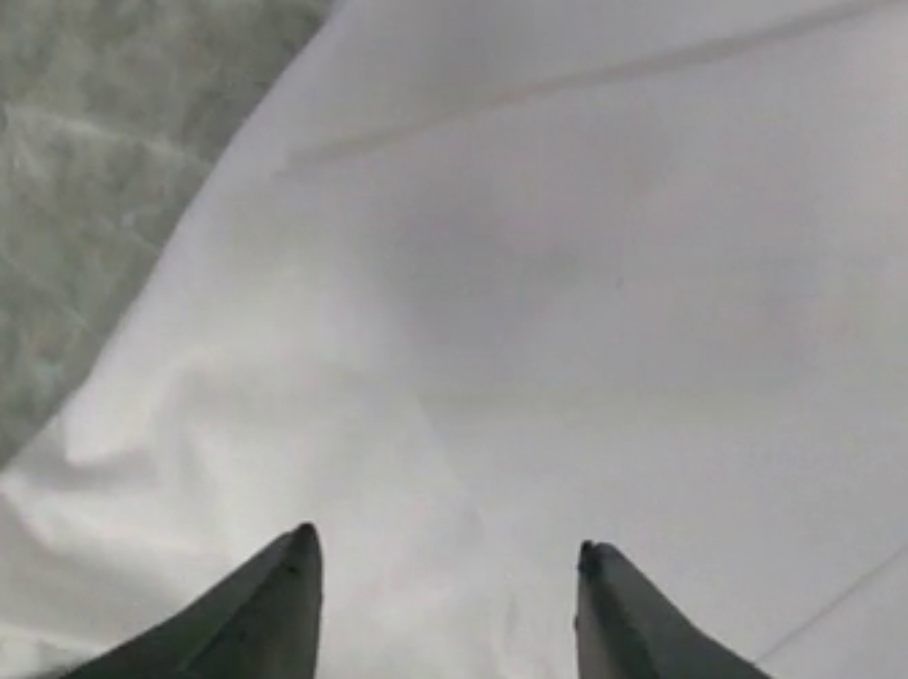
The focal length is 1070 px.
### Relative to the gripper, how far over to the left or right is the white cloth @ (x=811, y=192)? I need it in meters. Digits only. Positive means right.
+0.065

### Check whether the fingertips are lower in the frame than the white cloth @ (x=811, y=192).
yes

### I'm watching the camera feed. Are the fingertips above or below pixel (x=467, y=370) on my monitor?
below

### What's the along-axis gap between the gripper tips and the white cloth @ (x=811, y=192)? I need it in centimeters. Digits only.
8.2

